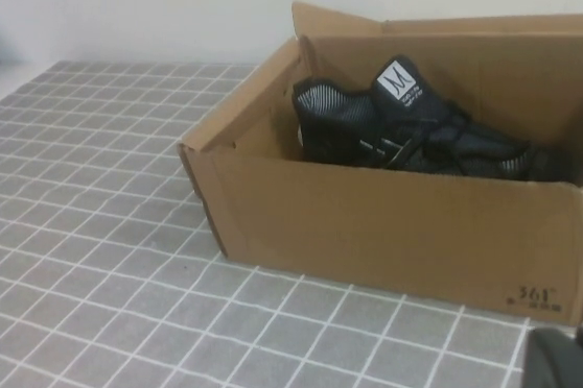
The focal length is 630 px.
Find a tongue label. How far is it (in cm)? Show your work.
Position in the image: (395, 80)
Opposite edges: (385, 69), (407, 91)
Size in the image = √((407 − 385)² + (91 − 69)²) = 31 px
True size ≈ 2.8 cm
Depth = focal length × true size / size in the image = 630 × 2.8 / 31 = 56.9 cm
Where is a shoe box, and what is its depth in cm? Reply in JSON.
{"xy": [509, 247], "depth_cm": 42.6}
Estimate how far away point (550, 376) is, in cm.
9.9
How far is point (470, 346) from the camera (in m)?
0.458
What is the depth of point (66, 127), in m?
0.904
